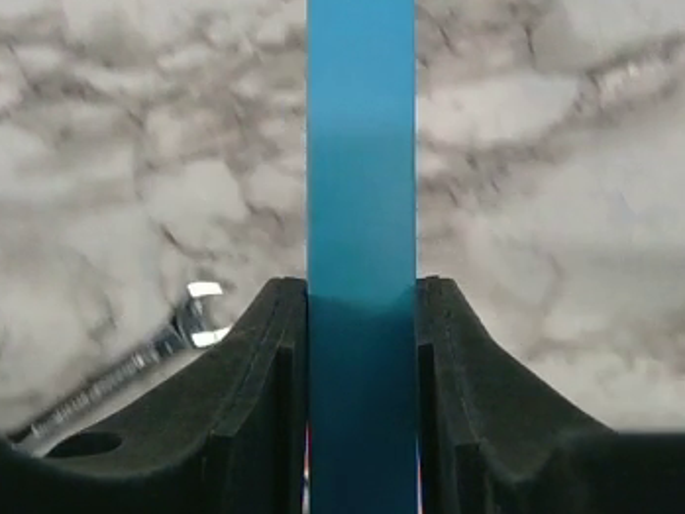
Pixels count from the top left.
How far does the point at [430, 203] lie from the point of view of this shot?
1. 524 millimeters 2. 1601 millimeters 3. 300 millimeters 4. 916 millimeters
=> 3
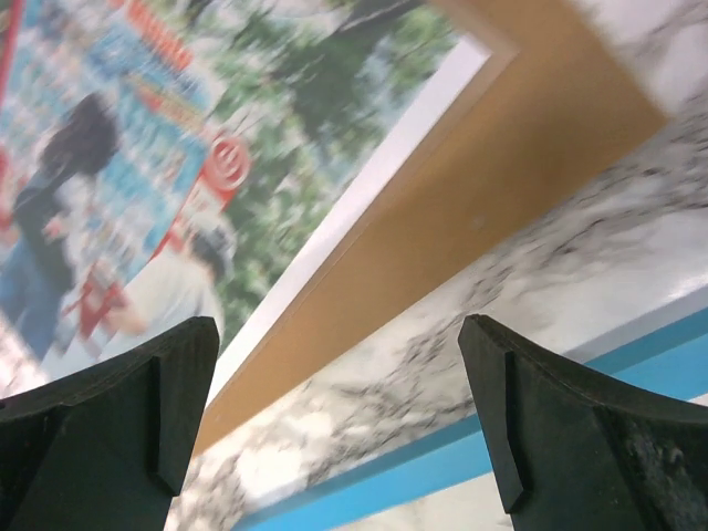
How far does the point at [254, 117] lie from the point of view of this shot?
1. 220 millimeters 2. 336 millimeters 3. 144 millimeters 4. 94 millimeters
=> 1
